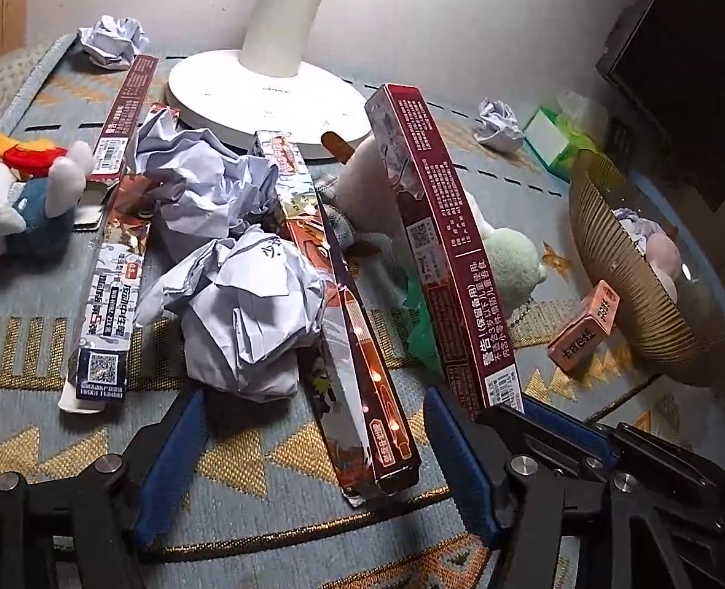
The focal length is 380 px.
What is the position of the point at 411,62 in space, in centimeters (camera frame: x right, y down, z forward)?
(6.1, -25.3, 35.7)

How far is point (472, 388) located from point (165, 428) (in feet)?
0.347

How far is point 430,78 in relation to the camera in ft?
1.247

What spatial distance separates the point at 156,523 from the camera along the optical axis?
2.43 inches

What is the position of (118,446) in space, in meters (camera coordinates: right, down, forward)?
(-0.077, 0.051, 0.097)

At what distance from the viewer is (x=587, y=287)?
0.290m

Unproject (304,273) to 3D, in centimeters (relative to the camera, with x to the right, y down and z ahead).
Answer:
(-1.8, -0.7, 11.6)

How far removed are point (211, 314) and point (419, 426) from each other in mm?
96

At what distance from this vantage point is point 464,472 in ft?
0.274

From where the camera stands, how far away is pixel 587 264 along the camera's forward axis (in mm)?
267

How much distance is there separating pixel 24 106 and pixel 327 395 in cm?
26.3

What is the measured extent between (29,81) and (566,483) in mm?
345

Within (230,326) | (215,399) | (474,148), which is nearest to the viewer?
(230,326)

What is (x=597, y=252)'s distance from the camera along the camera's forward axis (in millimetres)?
242

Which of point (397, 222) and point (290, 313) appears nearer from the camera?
point (290, 313)

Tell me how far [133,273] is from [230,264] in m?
0.047

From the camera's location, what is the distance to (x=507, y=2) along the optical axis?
1.011 ft

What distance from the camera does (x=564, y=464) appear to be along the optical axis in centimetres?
10.3

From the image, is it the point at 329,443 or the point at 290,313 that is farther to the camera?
the point at 329,443

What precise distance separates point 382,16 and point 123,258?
1.120ft

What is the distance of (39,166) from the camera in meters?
0.106

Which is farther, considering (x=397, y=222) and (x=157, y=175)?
(x=397, y=222)

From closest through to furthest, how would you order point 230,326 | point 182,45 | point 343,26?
point 230,326 → point 182,45 → point 343,26
